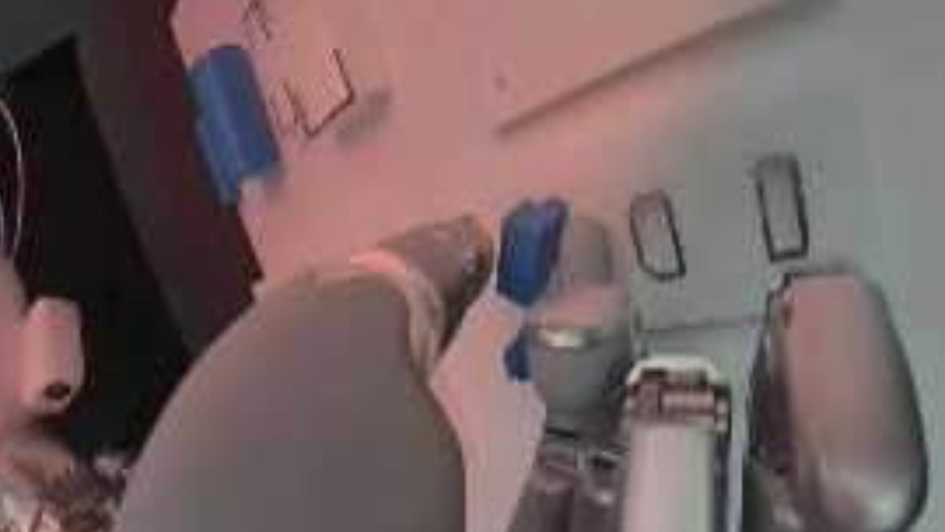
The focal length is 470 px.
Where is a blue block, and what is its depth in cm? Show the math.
Location: (232, 120)
Opposite edges: (209, 53), (248, 177)
Span in the image = √((248 - 209)² + (177 - 53)²) = 130 px
Real span ≈ 5.9 cm
Depth = focal length · real span / span in the image = 470 · 5.9 / 130 = 21.3 cm
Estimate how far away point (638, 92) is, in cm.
12.7
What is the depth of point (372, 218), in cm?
21.8
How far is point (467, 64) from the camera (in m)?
0.155
